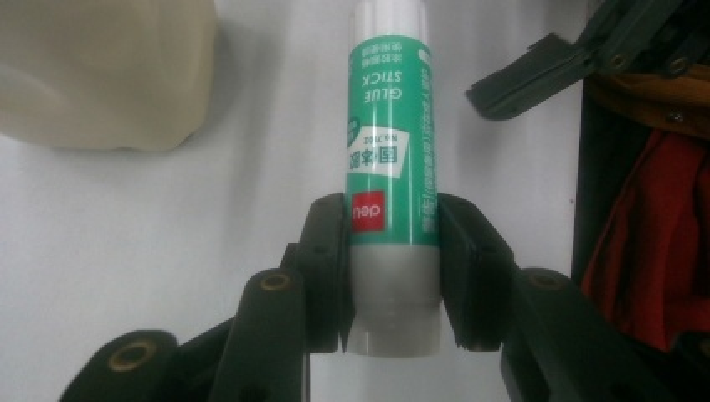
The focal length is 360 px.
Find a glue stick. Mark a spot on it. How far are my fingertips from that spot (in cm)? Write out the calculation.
Where the fingertips would meet: at (386, 225), depth ≈ 11.4 cm
Glue stick: at (391, 196), depth ≈ 8.1 cm
Ahead = object depth − fingertip depth = 8.1 − 11.4 = -3.3 cm
Right of the fingertips ≈ -0.2 cm
Down from the fingertips ≈ -0.8 cm
Total distance = √(ahead² + right² + down²) = √((-3.3)² + (-0.2)² + (-0.8)²) = 3.4 cm
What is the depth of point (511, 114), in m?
0.136
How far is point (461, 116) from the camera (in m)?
0.182
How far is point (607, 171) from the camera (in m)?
0.277
